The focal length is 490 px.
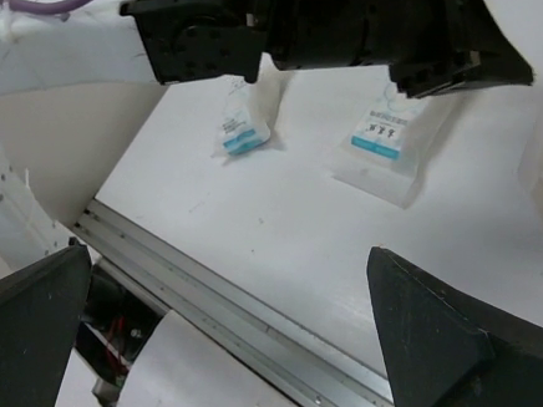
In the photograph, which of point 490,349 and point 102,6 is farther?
point 102,6

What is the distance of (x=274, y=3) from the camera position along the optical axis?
0.935 feet

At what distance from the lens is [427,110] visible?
51.1 centimetres

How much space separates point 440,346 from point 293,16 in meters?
0.241

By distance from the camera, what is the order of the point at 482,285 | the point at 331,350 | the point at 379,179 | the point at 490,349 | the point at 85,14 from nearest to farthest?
the point at 490,349 → the point at 85,14 → the point at 482,285 → the point at 331,350 → the point at 379,179

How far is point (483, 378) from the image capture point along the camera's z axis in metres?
0.080

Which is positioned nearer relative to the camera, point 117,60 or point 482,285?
point 117,60

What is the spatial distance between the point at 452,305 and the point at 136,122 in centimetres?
90.4

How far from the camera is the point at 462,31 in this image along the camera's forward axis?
32.4 centimetres

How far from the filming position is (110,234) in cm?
78.7

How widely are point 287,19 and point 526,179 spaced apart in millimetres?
220

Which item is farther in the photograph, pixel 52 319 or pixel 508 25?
pixel 508 25

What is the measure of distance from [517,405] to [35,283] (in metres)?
0.098

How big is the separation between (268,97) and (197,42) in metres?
0.403

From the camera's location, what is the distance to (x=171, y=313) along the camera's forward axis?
610 mm

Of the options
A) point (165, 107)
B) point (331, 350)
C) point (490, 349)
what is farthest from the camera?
point (165, 107)

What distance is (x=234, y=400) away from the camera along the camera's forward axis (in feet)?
1.638

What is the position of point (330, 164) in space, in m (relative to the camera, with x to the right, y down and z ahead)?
(0.070, -0.046, 0.590)

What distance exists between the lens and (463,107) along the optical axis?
20.72 inches

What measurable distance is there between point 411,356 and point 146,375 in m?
0.529

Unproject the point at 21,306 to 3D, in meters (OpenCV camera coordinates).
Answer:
(-0.054, 0.022, 0.103)

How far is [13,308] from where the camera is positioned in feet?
0.326

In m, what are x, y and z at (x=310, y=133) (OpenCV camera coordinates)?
(0.050, -0.090, 0.634)
